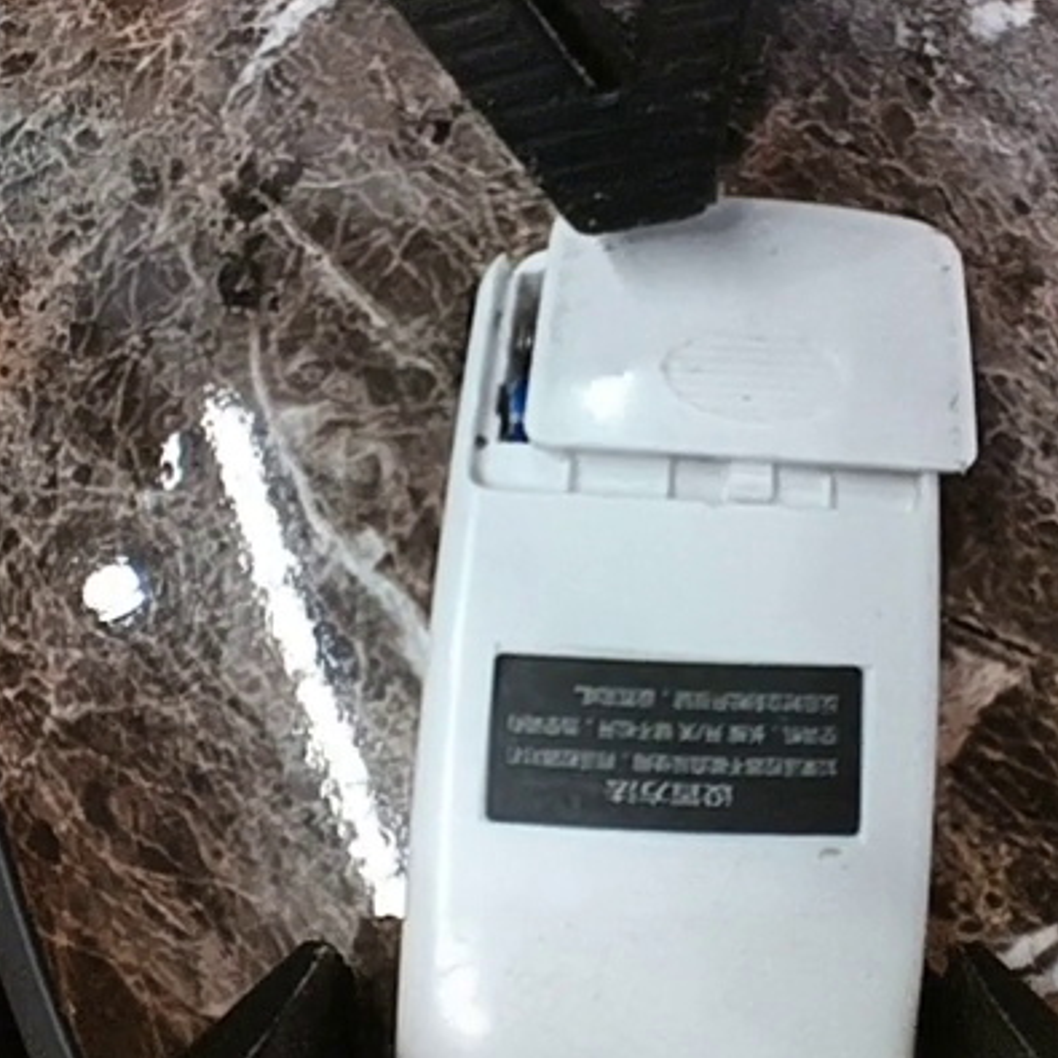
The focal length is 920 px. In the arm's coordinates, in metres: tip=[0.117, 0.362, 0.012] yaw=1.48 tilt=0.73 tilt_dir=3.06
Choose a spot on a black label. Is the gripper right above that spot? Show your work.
Black label: pixel (598, 743)
Where the gripper would land: (645, 998)
Gap right in the image ≈ -0.004 m
Gap up in the image ≈ 0.029 m
Image right, in the arm's axes = (cos(yaw), sin(yaw)) = (cos(1.48), sin(1.48)) = (0.091, 0.996)
Image up, in the arm's axes = (-sin(yaw), cos(yaw)) = (-0.996, 0.091)
Move = gap right × image right + gap up × image up = -0.004 × (0.091, 0.996) + 0.029 × (-0.996, 0.091) = (-0.029, -0.001) m
Goal = tip + move = (0.117, 0.362) + (-0.029, -0.001) = (0.088, 0.361) m
Distance to move = √((-0.029)² + (-0.001)²) = 0.029 m
Lined up (within 0.02 m)? 0.029 ≥ 0.02, so no
